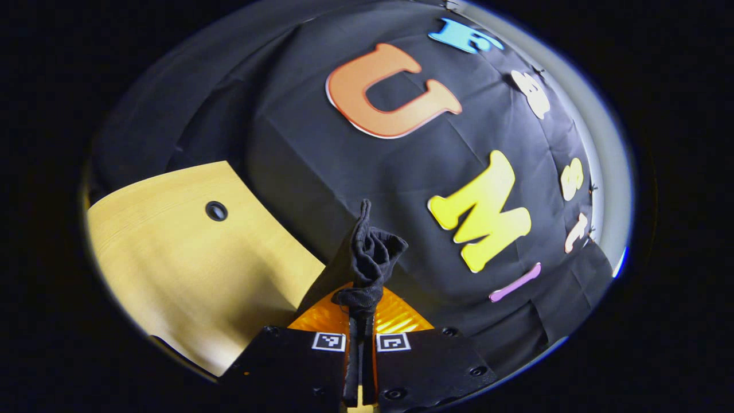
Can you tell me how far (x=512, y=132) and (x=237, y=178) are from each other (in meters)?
0.785

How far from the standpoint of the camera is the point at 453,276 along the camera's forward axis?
1.586 feet

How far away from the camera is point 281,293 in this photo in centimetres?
30.3

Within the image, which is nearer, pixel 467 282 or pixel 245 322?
pixel 245 322

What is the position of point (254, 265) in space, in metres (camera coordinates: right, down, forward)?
(-0.219, 0.123, 0.298)

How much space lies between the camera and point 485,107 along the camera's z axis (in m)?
0.342

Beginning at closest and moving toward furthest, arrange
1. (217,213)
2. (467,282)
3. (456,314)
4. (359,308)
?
(359,308), (217,213), (467,282), (456,314)

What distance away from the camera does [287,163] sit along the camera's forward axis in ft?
1.270

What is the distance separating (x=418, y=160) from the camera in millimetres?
393

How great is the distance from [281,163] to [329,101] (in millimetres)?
200

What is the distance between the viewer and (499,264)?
1.520ft

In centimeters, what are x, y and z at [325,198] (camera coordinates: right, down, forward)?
(-9.6, -3.2, 41.8)

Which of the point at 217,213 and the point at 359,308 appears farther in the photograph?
the point at 217,213

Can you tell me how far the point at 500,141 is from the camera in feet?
1.214

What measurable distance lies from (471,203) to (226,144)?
0.711m

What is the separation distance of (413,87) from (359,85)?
0.420 feet

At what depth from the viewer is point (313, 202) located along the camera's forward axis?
0.422 m

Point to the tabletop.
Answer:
[172, 264]
